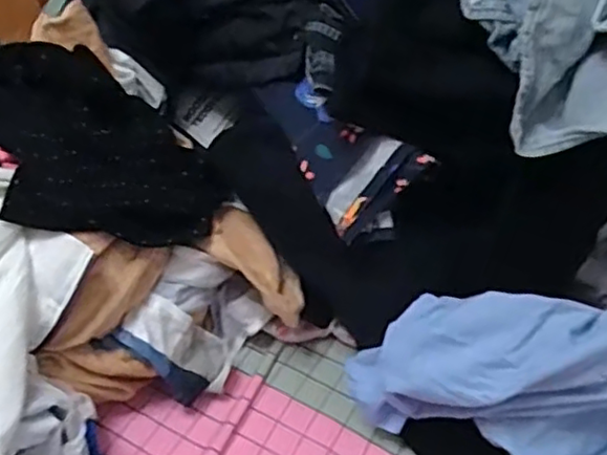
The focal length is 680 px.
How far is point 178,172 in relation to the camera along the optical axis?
0.68 m

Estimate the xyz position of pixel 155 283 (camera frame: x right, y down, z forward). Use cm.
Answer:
(-14.8, 5.6, 67.8)

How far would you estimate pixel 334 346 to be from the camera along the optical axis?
2.528ft

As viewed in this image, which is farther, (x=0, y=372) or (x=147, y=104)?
(x=147, y=104)

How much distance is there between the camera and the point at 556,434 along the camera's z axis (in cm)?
61.9

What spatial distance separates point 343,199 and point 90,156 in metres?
0.23

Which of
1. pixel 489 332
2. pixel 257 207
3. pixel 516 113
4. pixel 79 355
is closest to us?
pixel 516 113

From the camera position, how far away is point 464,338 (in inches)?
23.63

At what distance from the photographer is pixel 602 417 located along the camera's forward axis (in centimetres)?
62.0

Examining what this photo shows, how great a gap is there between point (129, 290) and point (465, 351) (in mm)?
318

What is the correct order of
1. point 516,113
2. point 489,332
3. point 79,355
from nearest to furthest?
point 516,113
point 489,332
point 79,355

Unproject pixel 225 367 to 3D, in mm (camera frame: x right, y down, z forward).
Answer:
(-82, 147, 718)

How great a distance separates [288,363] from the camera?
29.83 inches

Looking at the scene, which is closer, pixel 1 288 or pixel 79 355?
pixel 1 288

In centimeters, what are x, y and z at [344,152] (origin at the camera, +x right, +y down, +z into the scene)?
(3.7, -6.9, 62.6)

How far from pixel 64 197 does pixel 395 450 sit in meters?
0.40

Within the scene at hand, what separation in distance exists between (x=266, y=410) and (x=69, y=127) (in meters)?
0.34

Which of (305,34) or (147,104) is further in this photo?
(147,104)

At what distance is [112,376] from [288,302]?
7.36 inches

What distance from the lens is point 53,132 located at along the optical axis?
24.65 inches

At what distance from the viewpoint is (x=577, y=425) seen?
0.62 metres

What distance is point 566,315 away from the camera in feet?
1.91

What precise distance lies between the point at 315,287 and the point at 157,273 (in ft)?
0.60
